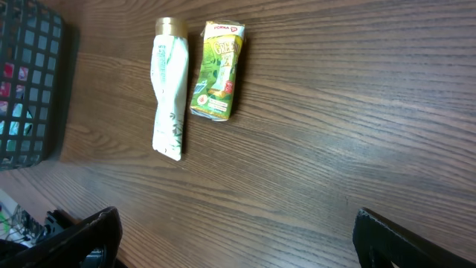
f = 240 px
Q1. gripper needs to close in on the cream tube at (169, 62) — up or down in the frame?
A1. Up.

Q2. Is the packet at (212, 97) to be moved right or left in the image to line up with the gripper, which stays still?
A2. Right.

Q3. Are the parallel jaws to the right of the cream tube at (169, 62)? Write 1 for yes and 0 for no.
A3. 1

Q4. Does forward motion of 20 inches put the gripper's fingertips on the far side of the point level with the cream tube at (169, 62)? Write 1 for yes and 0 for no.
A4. 1

